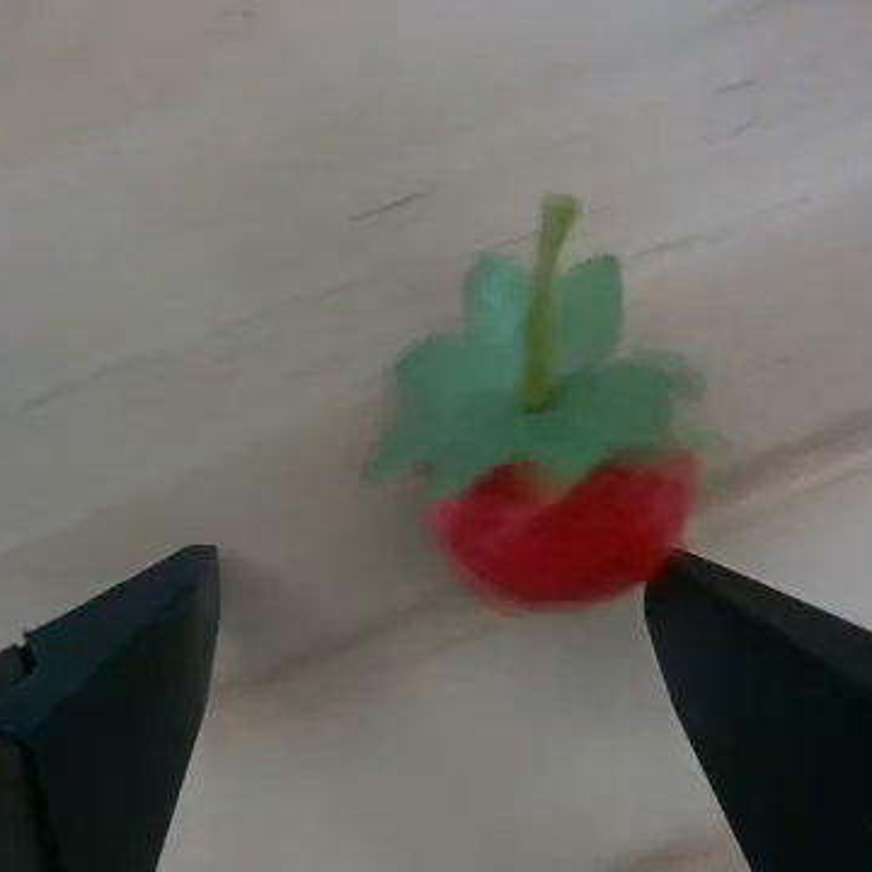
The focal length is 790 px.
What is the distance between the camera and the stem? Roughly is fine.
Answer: 10 centimetres
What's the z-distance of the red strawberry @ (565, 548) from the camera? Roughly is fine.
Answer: 9 centimetres
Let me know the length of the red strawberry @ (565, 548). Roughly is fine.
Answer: 3 centimetres
